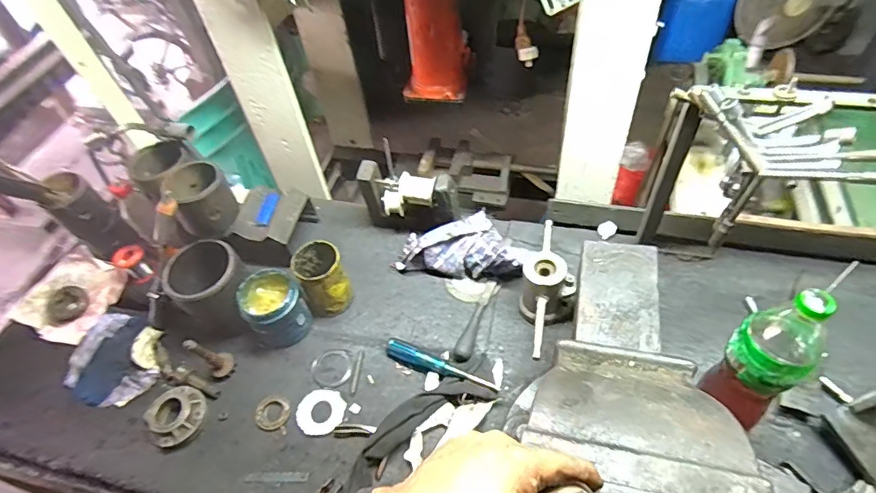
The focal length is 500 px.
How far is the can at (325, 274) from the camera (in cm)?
82.4
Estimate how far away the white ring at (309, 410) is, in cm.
74.5
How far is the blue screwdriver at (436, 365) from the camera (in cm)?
75.4
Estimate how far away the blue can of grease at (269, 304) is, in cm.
81.2
